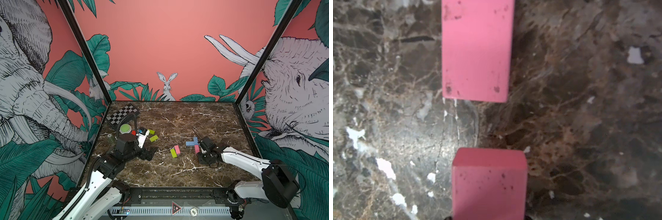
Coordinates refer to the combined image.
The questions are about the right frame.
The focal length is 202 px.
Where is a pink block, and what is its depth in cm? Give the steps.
Pixel: (478, 16)
Edges: (441, 14), (513, 14)
Apparent size = 513 - 441 = 72 px
Actual size ≈ 2.8 cm
Distance = focal length · actual size / apparent size = 202 · 2.8 / 72 = 7.9 cm
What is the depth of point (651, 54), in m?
0.09
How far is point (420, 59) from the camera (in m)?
0.10
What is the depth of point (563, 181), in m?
0.10
